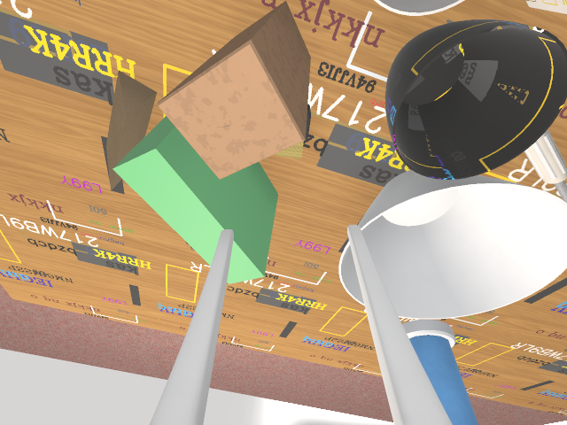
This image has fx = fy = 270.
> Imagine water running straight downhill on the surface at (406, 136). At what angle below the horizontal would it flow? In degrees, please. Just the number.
81
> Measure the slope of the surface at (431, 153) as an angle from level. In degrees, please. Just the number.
84
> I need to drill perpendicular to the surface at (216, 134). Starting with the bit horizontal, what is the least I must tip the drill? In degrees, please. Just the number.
90
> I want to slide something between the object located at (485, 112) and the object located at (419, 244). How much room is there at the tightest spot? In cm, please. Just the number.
0.3
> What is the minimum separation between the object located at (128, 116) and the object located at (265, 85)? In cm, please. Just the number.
8.0
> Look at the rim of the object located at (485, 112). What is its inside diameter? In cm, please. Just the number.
7.3
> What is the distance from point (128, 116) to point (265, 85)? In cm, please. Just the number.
14.5
